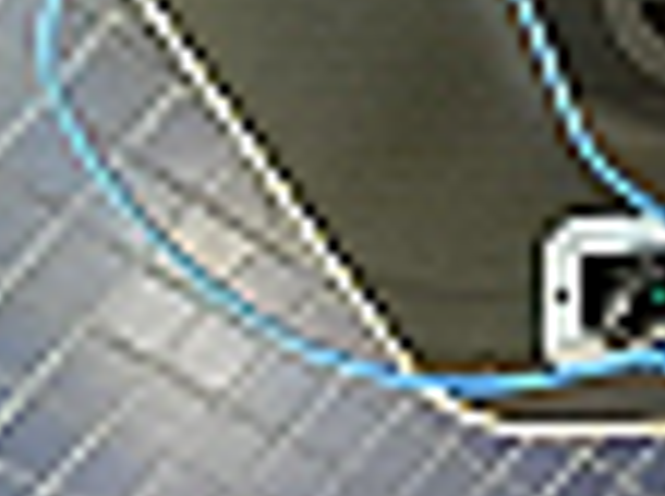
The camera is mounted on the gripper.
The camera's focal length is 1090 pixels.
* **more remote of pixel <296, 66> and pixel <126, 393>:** Pixel <126, 393>.
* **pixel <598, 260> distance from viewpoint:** 341 millimetres.
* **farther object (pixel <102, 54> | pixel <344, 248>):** Pixel <102, 54>.
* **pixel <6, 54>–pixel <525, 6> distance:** 370 millimetres.
